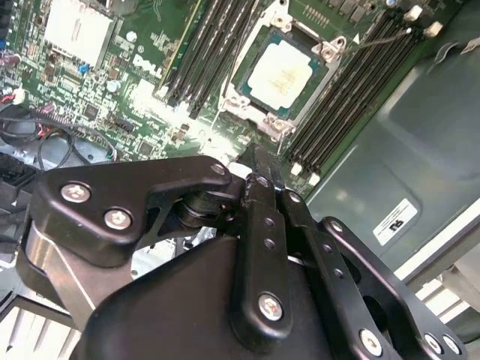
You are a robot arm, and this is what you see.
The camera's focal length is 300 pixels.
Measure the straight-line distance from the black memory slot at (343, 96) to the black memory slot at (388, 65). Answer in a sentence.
They're about 4.3 centimetres apart.
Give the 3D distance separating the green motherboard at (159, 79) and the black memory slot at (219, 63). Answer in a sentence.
My estimate is 5.5 centimetres.
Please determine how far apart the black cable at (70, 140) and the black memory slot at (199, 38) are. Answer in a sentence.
My estimate is 15.7 centimetres.
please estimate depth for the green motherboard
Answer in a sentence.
It's roughly 25.9 centimetres from the lens.
